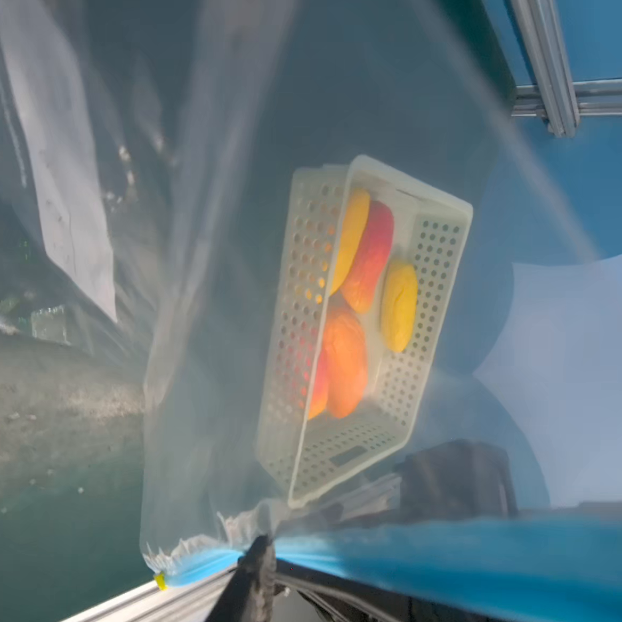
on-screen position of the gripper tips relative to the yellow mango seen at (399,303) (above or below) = below
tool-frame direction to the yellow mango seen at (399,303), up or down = down
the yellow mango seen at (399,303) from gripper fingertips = 14.8 inches
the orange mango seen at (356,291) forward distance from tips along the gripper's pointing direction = 12.4 inches
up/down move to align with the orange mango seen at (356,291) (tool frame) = down: 2.0 inches
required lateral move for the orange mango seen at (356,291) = right
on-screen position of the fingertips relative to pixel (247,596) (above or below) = above
